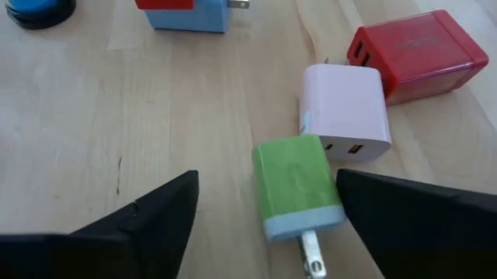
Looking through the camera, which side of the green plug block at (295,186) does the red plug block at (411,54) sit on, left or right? right
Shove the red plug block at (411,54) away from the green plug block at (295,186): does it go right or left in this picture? right
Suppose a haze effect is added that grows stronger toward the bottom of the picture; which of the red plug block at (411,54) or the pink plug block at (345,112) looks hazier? the pink plug block
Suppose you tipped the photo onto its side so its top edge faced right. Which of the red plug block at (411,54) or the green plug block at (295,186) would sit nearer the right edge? the red plug block
